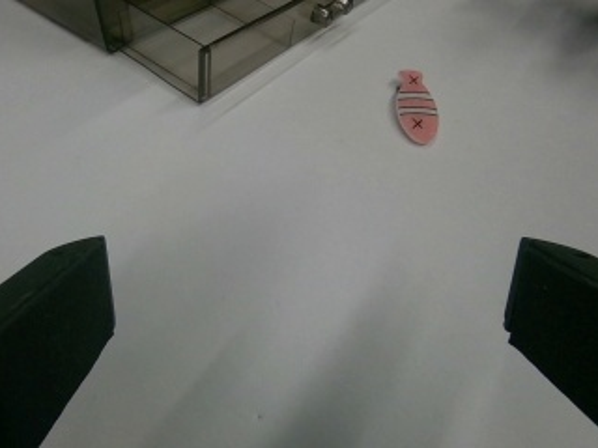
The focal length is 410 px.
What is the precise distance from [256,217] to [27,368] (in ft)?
0.390

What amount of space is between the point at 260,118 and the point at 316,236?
0.251ft

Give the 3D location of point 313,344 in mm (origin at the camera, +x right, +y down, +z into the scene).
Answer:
(5, 43, 144)

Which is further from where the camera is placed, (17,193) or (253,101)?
(253,101)

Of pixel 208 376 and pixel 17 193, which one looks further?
pixel 17 193

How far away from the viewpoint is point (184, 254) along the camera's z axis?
15.7 cm

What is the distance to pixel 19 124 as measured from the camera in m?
0.184

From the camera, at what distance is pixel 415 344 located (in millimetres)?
151

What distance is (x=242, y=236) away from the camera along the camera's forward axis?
0.166 metres

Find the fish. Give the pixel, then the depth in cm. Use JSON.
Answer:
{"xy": [417, 105], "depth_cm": 22.6}

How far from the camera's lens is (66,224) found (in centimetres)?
15.6

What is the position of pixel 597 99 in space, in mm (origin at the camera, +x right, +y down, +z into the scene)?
(188, -79, 268)

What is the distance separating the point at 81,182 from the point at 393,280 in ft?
0.453

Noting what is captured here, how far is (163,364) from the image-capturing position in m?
0.132

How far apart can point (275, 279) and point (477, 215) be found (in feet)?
0.333

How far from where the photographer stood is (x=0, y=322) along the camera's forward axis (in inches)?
2.15

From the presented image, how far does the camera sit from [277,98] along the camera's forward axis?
0.222m

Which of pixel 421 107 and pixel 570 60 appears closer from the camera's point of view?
pixel 421 107
